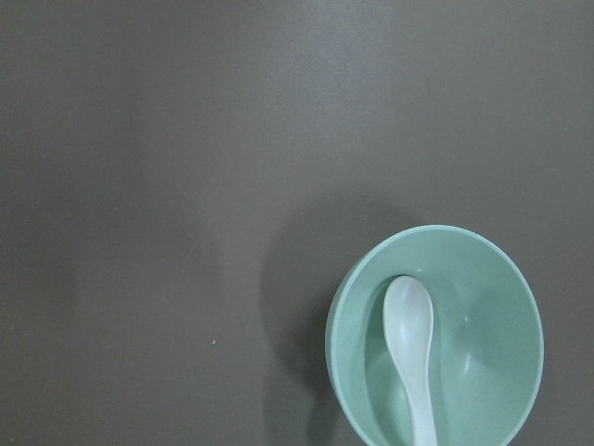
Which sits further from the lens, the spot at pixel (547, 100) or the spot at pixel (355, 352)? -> The spot at pixel (547, 100) is deeper.
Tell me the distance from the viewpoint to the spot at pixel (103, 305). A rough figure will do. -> It's 242 millimeters away.
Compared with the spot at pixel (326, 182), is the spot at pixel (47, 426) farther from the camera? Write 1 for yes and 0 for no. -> 0
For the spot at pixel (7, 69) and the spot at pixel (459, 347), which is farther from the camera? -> That's the spot at pixel (459, 347).
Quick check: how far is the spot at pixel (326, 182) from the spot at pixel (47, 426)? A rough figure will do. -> About 212 millimeters apart.
